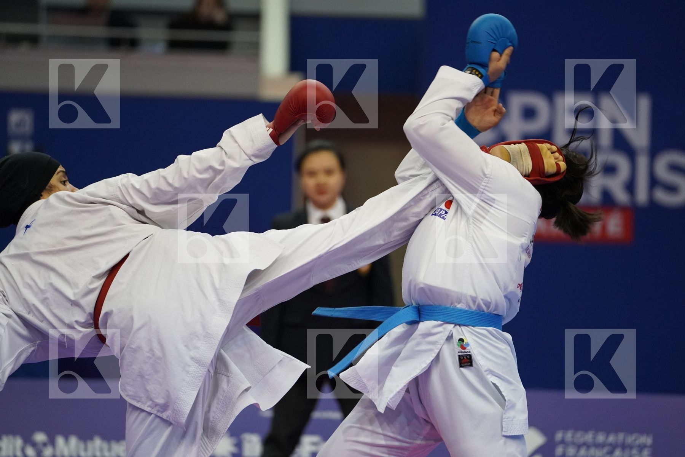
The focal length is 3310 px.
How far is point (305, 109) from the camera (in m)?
8.438
